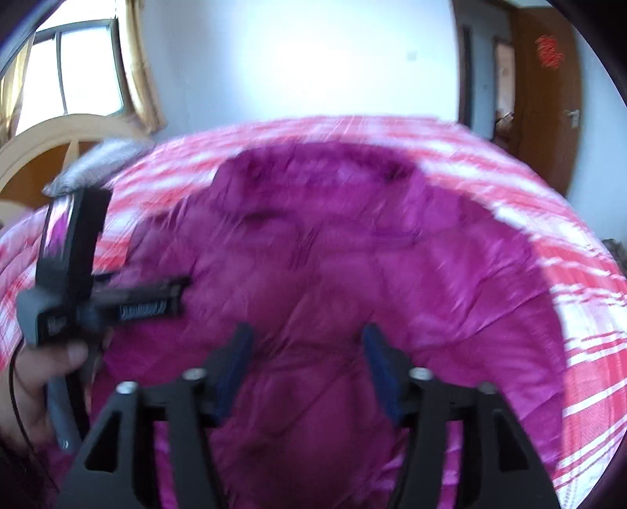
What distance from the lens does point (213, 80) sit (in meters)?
1.504

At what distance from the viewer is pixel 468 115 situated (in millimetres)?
2348

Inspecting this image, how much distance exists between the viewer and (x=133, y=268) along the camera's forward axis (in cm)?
20.1

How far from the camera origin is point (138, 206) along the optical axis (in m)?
0.396

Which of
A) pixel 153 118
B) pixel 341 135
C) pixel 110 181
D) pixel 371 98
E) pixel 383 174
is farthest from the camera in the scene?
pixel 371 98

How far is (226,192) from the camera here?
9.00 inches

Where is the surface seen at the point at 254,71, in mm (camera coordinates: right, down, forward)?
(-424, -1627, 1452)

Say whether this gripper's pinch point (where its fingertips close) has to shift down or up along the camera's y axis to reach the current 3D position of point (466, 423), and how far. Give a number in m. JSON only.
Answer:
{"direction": "down", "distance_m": 0.018}

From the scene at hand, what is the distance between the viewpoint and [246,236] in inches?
8.80

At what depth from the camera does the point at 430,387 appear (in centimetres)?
6.5

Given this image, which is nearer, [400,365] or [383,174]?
[400,365]

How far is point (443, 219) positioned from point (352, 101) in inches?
74.73

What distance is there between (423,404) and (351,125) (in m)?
0.846

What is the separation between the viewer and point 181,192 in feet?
1.319

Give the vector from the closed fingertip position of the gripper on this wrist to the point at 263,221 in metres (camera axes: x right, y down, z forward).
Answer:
(-0.045, -0.085, 0.111)

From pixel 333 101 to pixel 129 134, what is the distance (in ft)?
5.080

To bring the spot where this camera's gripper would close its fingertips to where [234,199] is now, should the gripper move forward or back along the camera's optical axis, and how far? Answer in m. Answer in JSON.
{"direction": "forward", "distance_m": 0.098}

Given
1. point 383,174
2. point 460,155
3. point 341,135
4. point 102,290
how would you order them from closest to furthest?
point 102,290 → point 383,174 → point 460,155 → point 341,135

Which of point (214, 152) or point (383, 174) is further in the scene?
point (214, 152)

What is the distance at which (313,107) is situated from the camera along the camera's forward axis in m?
1.639

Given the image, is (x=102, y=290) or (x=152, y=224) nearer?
(x=102, y=290)

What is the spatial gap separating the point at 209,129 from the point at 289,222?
2.207 m

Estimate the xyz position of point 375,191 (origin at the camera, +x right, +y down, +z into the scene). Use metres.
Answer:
(0.078, -0.084, 0.248)

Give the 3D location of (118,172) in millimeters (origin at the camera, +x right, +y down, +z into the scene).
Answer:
(-908, -465, 829)

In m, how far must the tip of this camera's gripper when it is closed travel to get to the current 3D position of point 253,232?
0.132

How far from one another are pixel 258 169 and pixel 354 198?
0.135 metres

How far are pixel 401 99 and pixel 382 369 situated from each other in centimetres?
210.8
